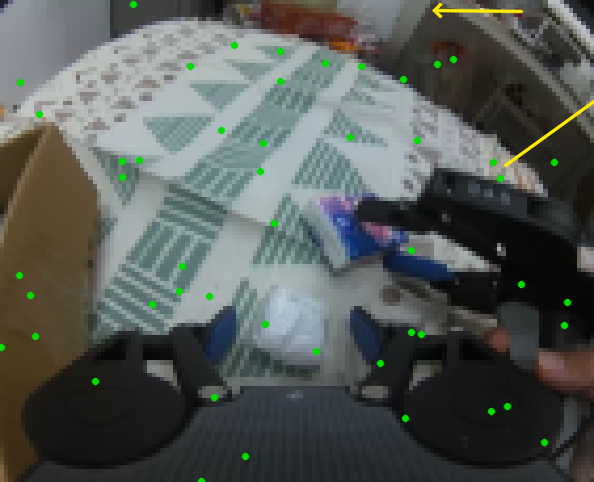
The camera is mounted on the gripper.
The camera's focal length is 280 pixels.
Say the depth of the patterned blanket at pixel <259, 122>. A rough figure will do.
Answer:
26 cm.
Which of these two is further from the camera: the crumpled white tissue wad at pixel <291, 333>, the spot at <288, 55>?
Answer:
The spot at <288, 55>.
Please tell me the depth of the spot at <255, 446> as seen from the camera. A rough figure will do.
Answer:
4 cm.
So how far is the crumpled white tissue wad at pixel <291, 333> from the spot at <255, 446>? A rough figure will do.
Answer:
10 cm.
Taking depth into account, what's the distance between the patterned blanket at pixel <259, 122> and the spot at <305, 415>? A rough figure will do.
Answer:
27 cm.
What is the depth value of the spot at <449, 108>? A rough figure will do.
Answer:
63 cm.
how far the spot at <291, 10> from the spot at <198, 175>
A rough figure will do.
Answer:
42 cm.
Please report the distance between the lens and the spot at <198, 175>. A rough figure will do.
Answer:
21 cm.
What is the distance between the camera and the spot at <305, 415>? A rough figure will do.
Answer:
5 cm.
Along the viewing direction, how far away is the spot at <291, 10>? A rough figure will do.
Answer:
37 cm.
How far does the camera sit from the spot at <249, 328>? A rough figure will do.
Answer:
16 cm.
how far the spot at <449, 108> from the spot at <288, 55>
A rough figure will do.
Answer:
54 cm.
